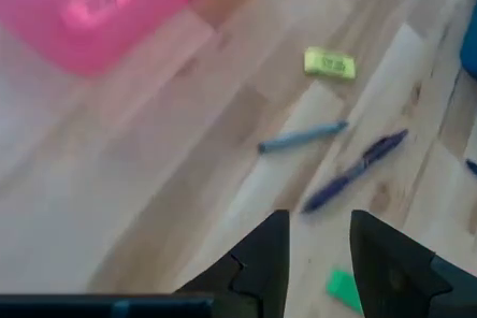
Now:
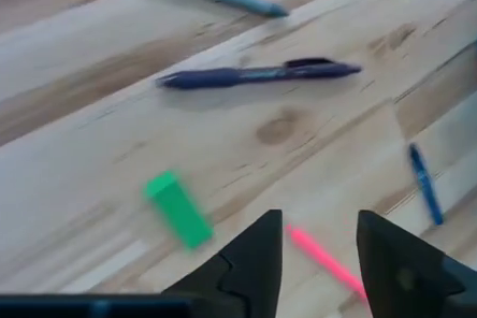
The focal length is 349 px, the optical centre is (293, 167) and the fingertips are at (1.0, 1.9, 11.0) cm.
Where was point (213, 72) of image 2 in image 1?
[326, 186]
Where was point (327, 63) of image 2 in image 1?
[386, 140]
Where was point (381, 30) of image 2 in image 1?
[403, 97]
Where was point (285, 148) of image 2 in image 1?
[392, 212]
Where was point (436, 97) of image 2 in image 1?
[461, 117]
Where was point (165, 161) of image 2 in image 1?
[329, 264]
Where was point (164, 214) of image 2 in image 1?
[348, 303]
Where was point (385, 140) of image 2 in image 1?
[447, 168]
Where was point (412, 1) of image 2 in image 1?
[409, 68]
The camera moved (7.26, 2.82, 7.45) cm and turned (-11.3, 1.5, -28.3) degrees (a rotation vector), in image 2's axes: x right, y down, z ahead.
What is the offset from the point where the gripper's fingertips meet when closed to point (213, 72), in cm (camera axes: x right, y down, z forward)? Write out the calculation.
Same point in image 1: (326, 186)
Lens distortion: small
Corrected for the turn = (326, 186) rotated by (11.3, -1.5, 28.3) degrees = (321, 131)
Disparity in x = 321 - 213 = 108 px
Pixels from centre = 321 - 293 = 28 px
Depth = (focal length * move right - pixels from centre * move ahead) / disparity = (349 * 7.26 - 28 * 7.45) / 108 = (2533.74 - 208.6) / 108 = 2325.14 / 108 = 21.5 cm
Right of the camera = (x - centre x) * depth / focal length = (213 - 293) * 21.5 / 349 = -4.9 cm
Down from the camera = (y - centre y) * depth / focal length = (72 - 167) * 21.5 / 349 = -5.9 cm
From the fingertips = (right, down, depth) - fingertips = (-4.9, -5.9, 21.5) - (1.0, 1.9, 11.0) = (-5.9, -7.8, 10.5) cm
Between the fingers? no
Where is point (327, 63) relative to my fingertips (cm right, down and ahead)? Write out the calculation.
Same point in image 1: (386, 140)
Lens distortion: small
Corrected for the turn = (386, 140) rotated by (11.3, -1.5, 28.3) degrees = (397, 119)
Disparity in x = 397 - 327 = 70 px
Pixels from centre = 397 - 293 = 104 px
Depth = (focal length * move right - pixels from centre * move ahead) / disparity = (349 * 7.26 - 104 * 7.45) / 70 = (2533.74 - 774.8) / 70 = 1758.94 / 70 = 25.1 cm
Right of the camera = (x - centre x) * depth / focal length = (327 - 293) * 25.1 / 349 = 2.4 cm
Down from the camera = (y - centre y) * depth / focal length = (63 - 167) * 25.1 / 349 = -7.5 cm
From the fingertips = (right, down, depth) - fingertips = (2.4, -7.5, 25.1) - (1.0, 1.9, 11.0) = (1.4, -9.4, 14.1) cm
Between the fingers? no
